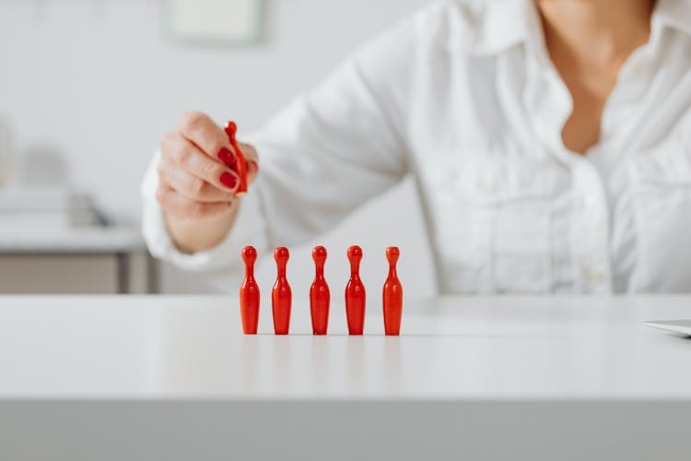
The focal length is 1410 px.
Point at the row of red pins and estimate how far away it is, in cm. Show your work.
Position in the image: (319, 293)
Edge pixels: (240, 293), (402, 295)
Span in the image = √((402 - 240)² + (295 - 293)²) = 162 px
Physical span ≈ 10.1 cm
Depth = focal length × physical span / span in the image = 1410 × 10.1 / 162 = 87.9 cm
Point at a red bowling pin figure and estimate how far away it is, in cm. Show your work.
Position in the image: (355, 293)
Edge pixels: (354, 245), (356, 334)
Span in the image = √((356 - 354)² + (334 - 245)²) = 89 px
Physical span ≈ 5.5 cm
Depth = focal length × physical span / span in the image = 1410 × 5.5 / 89 = 87.1 cm
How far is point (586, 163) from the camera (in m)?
1.32
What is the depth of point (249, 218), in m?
1.29
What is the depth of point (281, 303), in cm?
88.0
